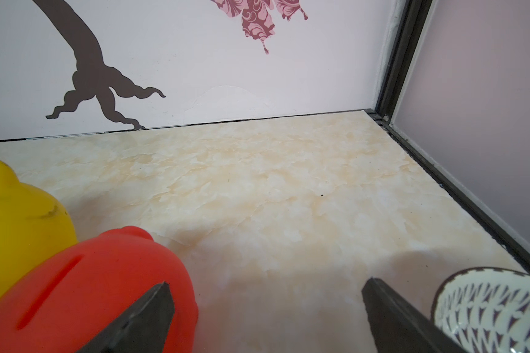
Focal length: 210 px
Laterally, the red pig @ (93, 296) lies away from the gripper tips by 8.1 cm to the left.
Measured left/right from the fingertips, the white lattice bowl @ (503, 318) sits 14.0 cm to the right.
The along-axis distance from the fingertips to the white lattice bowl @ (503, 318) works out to 1.3 cm.
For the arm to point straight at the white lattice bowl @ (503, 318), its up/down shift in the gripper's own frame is 3.8 cm down.
